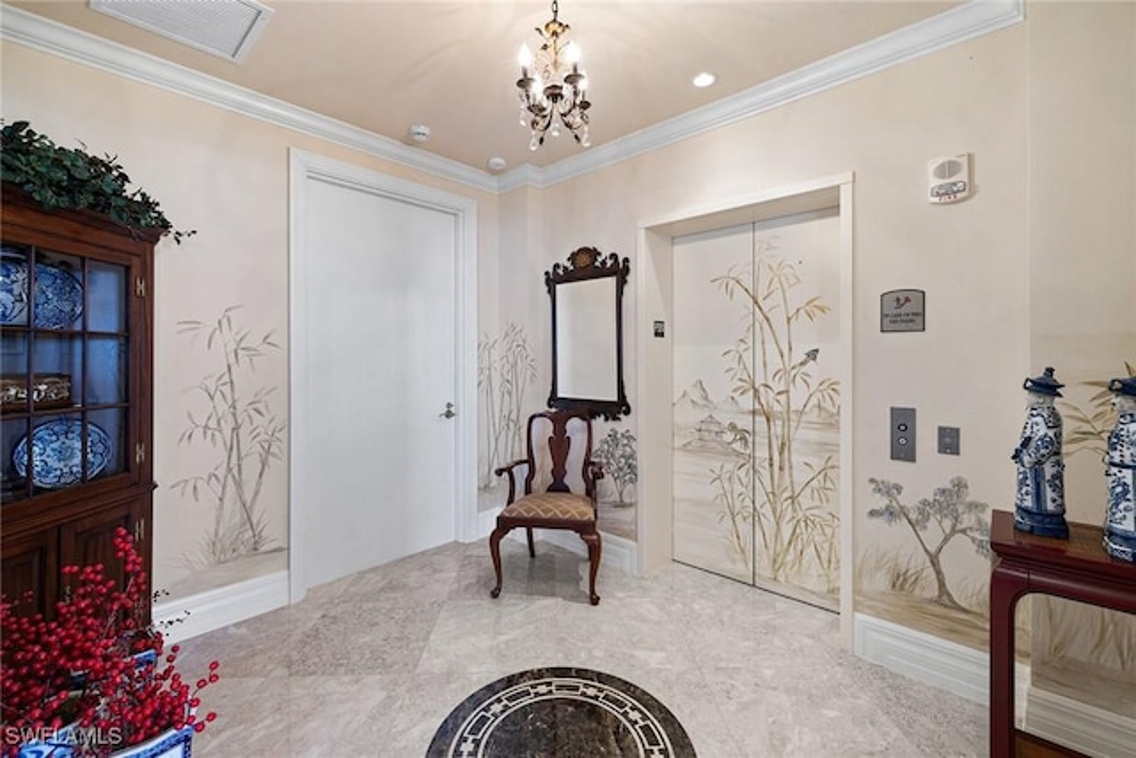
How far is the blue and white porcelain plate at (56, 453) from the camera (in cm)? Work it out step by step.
Endpoints: (12, 453), (113, 453)
Physical size ≈ 37.4 cm
Apparent size = 113 - 12 = 101 px
Focal length ≈ 490 px
Depth = focal length × physical size / apparent size = 490 × 37.4 / 101 = 181.4 cm
